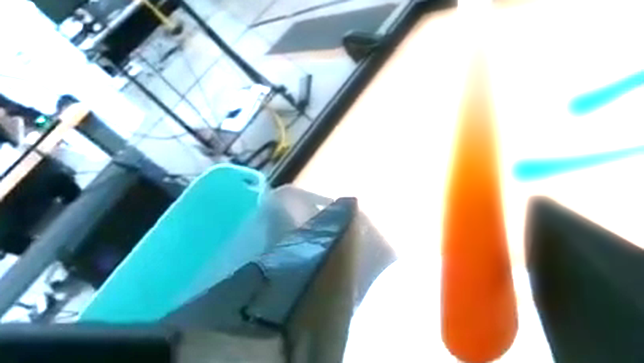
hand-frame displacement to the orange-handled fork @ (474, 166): Right: 0.6 centimetres, up: 1.7 centimetres, back: 0.8 centimetres.
